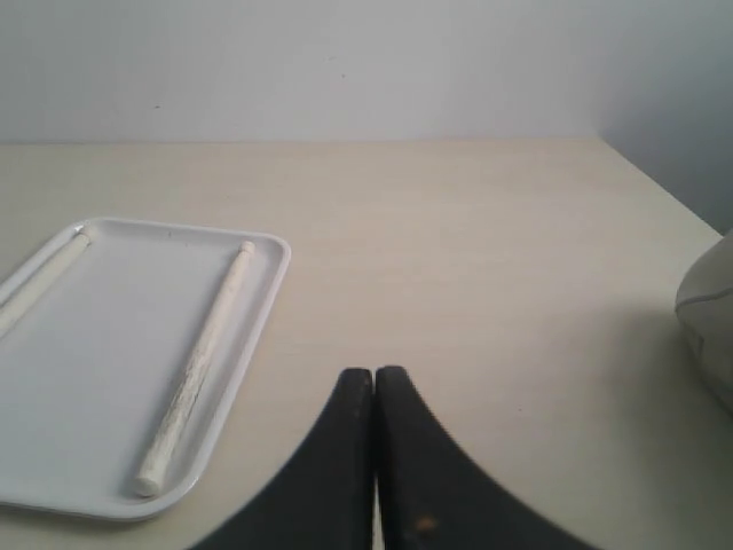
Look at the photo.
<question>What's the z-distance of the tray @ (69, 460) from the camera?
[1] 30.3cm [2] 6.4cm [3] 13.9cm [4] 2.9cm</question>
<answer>1</answer>
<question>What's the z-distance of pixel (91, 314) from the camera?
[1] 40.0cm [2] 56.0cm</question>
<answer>1</answer>
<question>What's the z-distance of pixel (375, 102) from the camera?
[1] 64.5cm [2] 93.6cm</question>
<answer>1</answer>
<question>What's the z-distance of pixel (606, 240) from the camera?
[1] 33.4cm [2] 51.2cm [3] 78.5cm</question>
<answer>2</answer>
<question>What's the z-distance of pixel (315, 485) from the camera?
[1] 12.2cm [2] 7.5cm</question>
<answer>2</answer>
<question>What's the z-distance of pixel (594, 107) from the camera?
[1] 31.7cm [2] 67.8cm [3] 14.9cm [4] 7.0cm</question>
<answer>2</answer>
